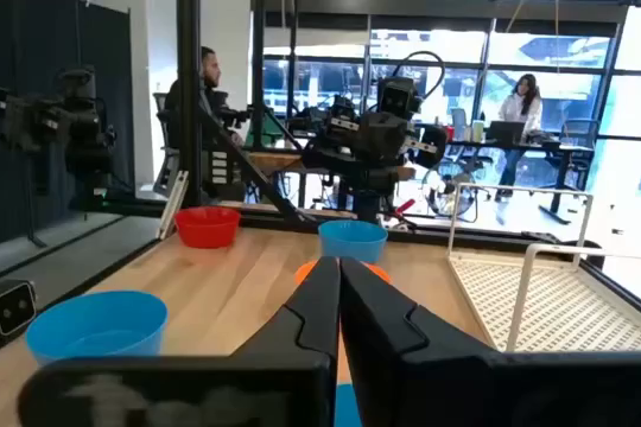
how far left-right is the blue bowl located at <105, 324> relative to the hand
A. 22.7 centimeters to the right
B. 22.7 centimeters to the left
B
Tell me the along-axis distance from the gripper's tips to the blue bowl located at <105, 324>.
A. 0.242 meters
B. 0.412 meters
A
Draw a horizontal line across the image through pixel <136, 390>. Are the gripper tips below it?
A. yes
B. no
B
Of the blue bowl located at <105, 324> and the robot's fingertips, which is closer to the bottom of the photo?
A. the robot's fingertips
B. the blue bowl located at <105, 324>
B
